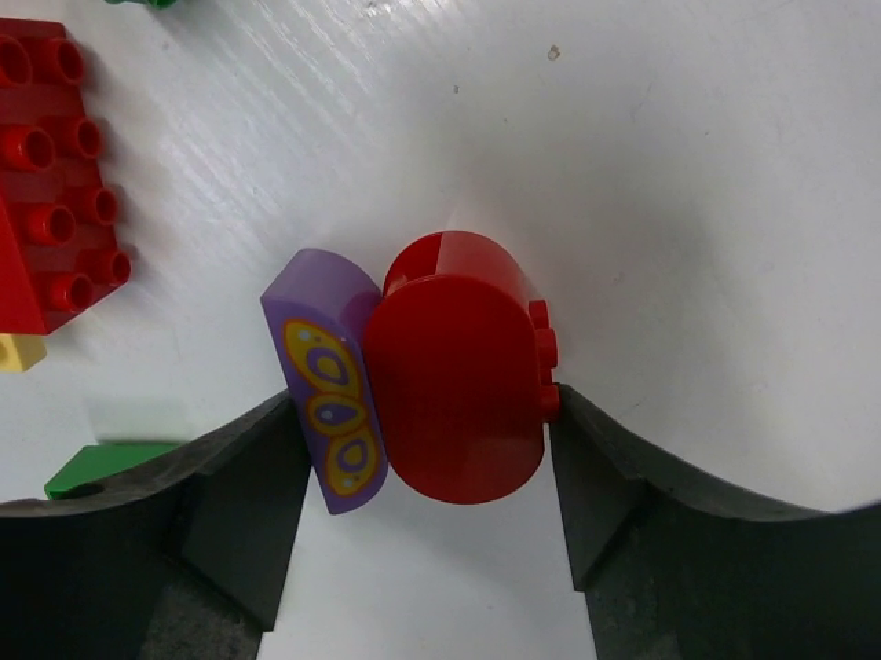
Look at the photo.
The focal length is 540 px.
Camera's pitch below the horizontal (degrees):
62°
